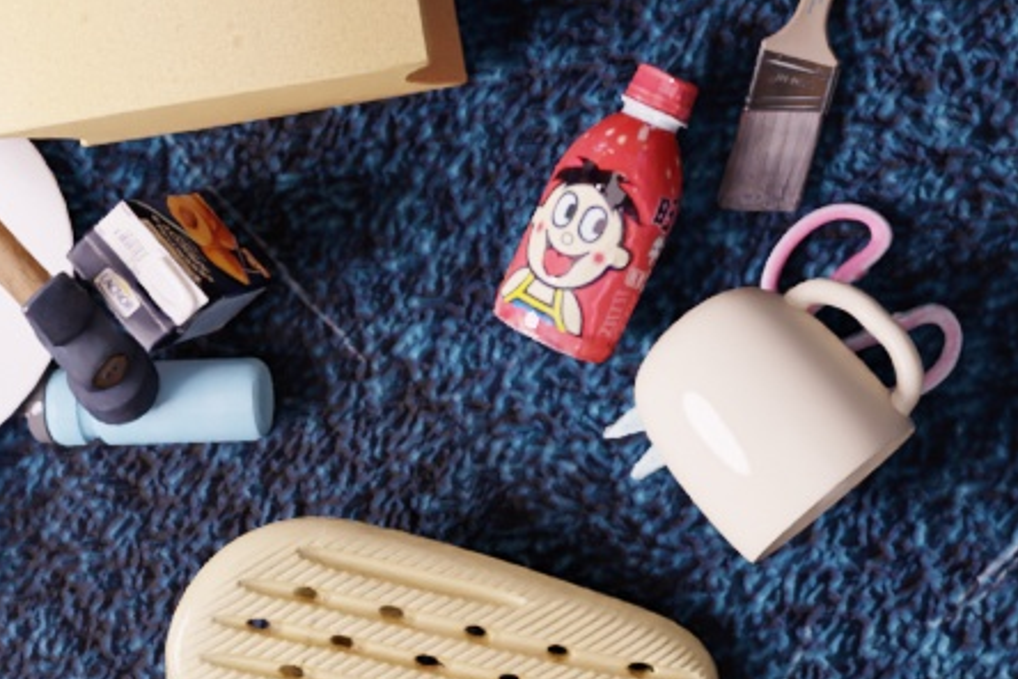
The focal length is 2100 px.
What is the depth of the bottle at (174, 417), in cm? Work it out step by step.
Edge pixels: (24, 407), (274, 401)
Actual size ~ 12.4 cm
Size in pixels = sqrt((274 - 24)**2 + (407 - 401)**2) = 250 px
Depth = focal length * actual size / size in pixels = 2100 * 12.4 / 250 = 104.2 cm
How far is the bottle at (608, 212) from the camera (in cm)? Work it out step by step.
Edge pixels: (672, 74), (543, 345)
Actual size ~ 14.0 cm
Size in pixels = sqrt((672 - 543)**2 + (345 - 74)**2) = 300 px
Depth = focal length * actual size / size in pixels = 2100 * 14.0 / 300 = 98.0 cm
